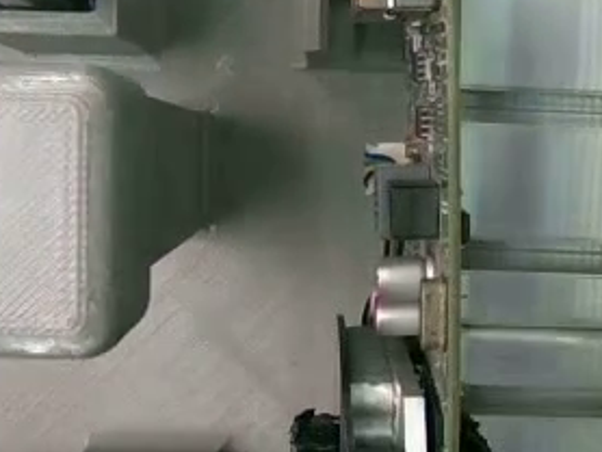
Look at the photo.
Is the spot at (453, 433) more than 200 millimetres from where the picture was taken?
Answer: No.
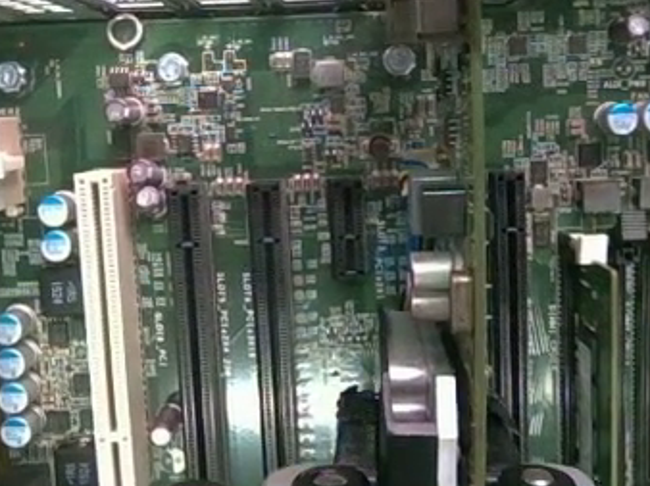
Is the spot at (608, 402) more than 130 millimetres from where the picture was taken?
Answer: Yes.
